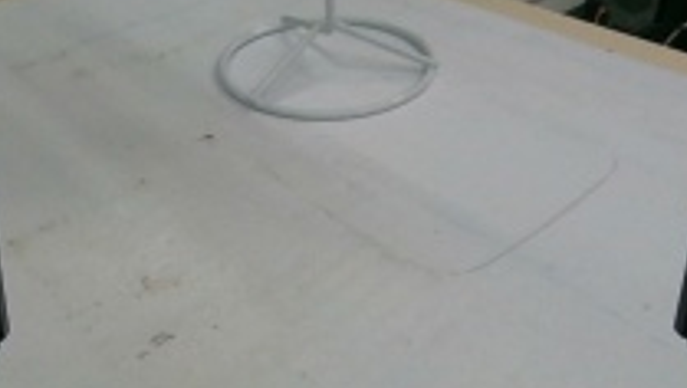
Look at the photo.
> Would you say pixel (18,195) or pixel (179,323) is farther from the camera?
pixel (18,195)
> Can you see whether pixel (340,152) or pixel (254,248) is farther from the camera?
pixel (340,152)
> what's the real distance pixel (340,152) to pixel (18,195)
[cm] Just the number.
16.6
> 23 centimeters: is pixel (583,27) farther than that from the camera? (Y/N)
Y
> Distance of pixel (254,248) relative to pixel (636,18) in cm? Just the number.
148.8
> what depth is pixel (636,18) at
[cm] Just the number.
158.8
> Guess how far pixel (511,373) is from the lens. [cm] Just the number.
26.3
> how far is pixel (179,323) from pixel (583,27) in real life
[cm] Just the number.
38.5
